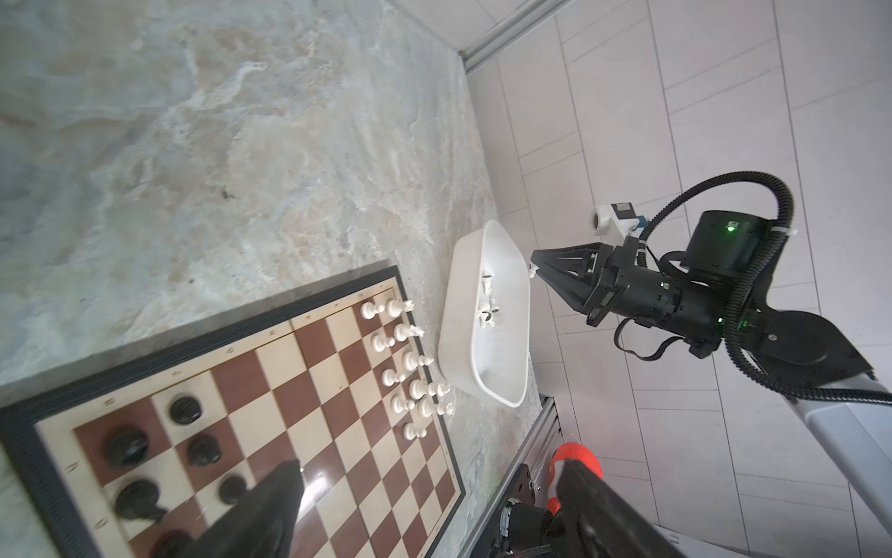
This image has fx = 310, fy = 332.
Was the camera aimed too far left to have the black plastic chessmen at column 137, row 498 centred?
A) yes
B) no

B

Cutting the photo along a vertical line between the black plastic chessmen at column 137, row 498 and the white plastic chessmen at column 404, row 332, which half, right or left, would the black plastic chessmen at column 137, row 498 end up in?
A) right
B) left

B

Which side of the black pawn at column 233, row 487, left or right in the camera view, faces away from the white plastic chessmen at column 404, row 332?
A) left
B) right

A

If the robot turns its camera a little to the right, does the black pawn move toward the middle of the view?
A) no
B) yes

A

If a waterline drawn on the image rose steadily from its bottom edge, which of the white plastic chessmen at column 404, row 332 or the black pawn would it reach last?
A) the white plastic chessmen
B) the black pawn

A

